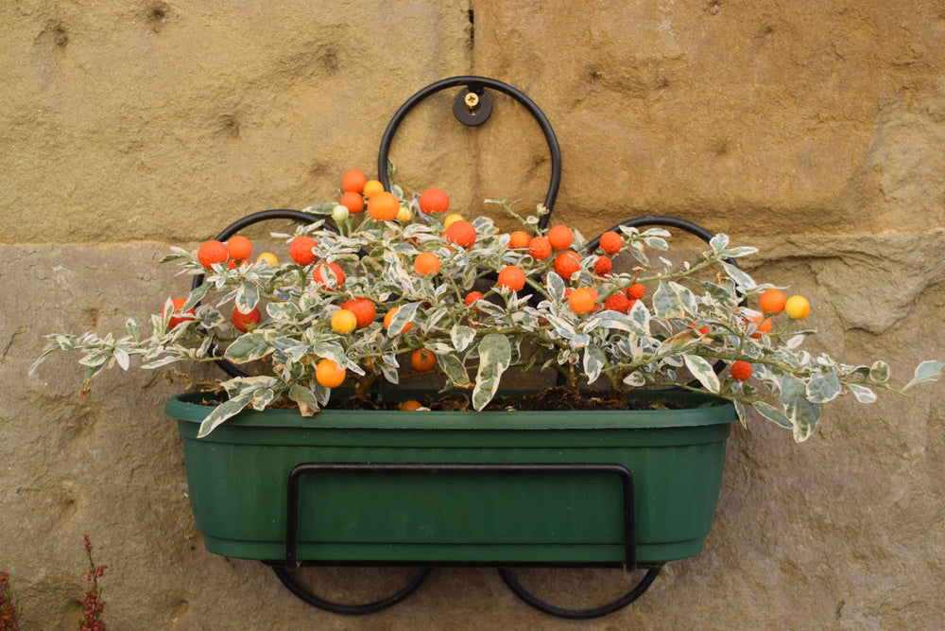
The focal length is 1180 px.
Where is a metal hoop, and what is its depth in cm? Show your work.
Location: (477, 88)
Edge pixels: (398, 111), (558, 147)
Size in the image = √((558 - 398)² + (147 - 111)²) = 164 px
Physical size ≈ 12.4 cm
Distance = focal length × physical size / size in the image = 1180 × 12.4 / 164 = 89.2 cm
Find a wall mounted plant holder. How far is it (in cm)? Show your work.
Location: (458, 464)
Edge pixels: (189, 468), (723, 459)
Size in the image = √((723 - 189)² + (468 - 459)²) = 534 px
Physical size ≈ 35.1 cm
Distance = focal length × physical size / size in the image = 1180 × 35.1 / 534 = 77.6 cm
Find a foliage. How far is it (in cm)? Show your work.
Location: (489, 326)
Edge pixels: (53, 340), (939, 366)
Size in the image = √((939 - 53)² + (366 - 340)²) = 886 px
Physical size ≈ 59.1 cm
Distance = focal length × physical size / size in the image = 1180 × 59.1 / 886 = 78.7 cm
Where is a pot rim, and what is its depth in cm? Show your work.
Location: (476, 418)
Edge pixels: (169, 413), (736, 418)
Size in the image = √((736 - 169)² + (418 - 413)²) = 567 px
Physical size ≈ 36.7 cm
Distance = focal length × physical size / size in the image = 1180 × 36.7 / 567 = 76.4 cm
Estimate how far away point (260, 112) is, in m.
0.91
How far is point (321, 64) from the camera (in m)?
0.91
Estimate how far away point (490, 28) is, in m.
0.91
